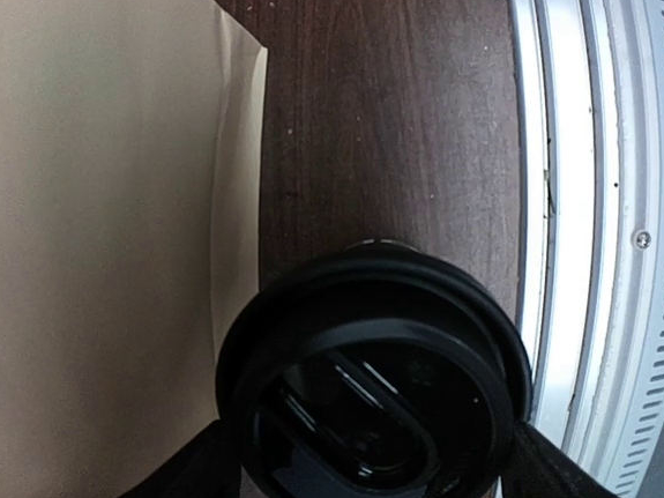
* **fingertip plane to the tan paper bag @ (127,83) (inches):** 1.1
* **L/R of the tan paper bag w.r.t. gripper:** left
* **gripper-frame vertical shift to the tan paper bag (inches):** up by 3.6
